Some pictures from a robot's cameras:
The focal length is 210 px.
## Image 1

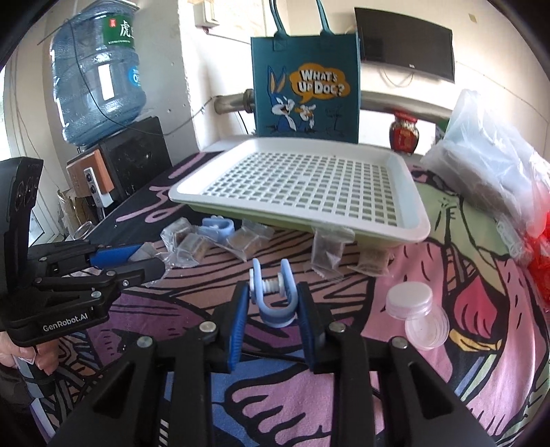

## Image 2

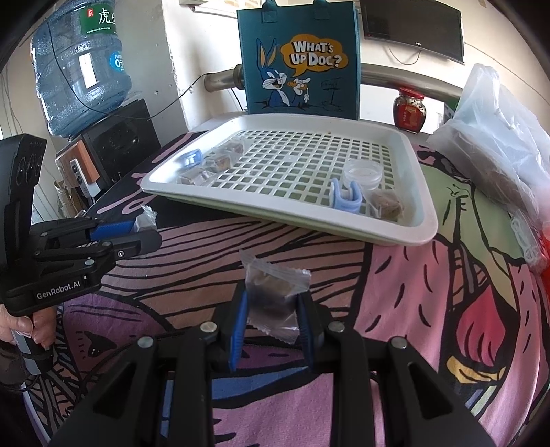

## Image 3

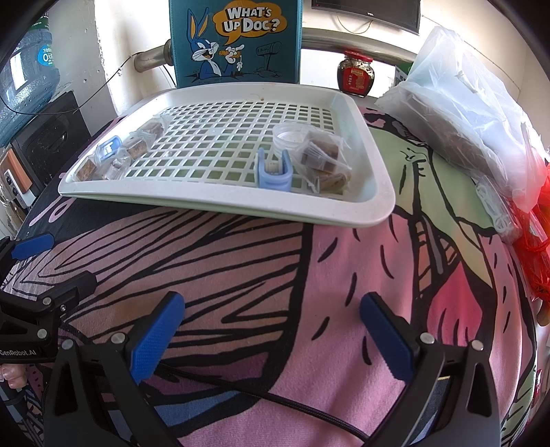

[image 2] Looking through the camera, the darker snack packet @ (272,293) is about 106 millimetres away.
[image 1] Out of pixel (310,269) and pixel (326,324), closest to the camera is pixel (326,324).
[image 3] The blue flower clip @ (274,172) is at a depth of 136 millimetres.
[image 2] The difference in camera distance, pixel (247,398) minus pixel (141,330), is -33 millimetres.
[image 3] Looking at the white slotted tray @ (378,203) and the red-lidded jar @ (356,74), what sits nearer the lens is the white slotted tray.
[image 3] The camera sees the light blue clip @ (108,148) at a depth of 178 millimetres.
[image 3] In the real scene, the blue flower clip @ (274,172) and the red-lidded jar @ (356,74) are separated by 375 millimetres, point to point.
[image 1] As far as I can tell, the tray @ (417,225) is 170 millimetres from the camera.
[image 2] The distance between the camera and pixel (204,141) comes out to 299 millimetres.
